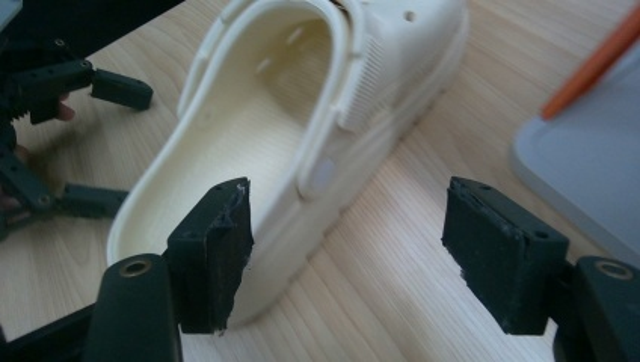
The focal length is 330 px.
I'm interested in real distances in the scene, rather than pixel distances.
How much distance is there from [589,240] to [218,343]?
7.66 inches

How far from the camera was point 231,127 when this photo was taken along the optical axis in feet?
0.704

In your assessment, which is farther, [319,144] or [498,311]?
[319,144]

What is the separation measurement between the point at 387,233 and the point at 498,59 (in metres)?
0.145

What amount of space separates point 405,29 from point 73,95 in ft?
0.997

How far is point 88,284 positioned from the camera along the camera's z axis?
0.672 ft

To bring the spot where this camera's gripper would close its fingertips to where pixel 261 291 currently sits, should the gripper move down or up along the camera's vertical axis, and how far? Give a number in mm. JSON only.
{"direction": "down", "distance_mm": 50}

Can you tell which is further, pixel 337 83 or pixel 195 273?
pixel 337 83

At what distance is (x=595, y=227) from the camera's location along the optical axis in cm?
15.8

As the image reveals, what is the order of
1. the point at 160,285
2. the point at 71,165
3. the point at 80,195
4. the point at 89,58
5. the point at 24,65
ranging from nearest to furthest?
the point at 160,285
the point at 80,195
the point at 24,65
the point at 71,165
the point at 89,58

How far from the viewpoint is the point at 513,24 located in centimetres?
23.2

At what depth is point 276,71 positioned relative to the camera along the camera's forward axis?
0.709 feet

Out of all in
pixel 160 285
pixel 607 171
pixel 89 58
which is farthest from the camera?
pixel 89 58

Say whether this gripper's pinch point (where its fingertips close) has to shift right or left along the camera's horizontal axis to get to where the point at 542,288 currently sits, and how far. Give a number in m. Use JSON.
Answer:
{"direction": "right", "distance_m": 0.039}

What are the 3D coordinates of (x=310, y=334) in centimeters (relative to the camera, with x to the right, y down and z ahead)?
(-0.5, 7.8, 16.6)

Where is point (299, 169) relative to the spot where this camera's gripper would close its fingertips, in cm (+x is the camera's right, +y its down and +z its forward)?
(-1.8, -1.1, 3.6)

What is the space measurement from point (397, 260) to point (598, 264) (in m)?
0.113

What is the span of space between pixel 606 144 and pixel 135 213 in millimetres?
262

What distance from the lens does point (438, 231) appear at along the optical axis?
176 mm

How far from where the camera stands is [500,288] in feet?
0.248

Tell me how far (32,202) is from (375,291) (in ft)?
0.625

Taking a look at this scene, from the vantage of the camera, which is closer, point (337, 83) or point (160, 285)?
point (160, 285)

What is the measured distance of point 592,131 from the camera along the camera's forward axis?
17.8 cm

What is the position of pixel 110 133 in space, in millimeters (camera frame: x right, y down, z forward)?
(-171, -39, 267)

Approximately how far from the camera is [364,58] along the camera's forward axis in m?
0.146

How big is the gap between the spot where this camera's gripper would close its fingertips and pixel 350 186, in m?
0.074

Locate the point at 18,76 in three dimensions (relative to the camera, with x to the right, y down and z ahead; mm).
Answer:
(-190, -66, 207)
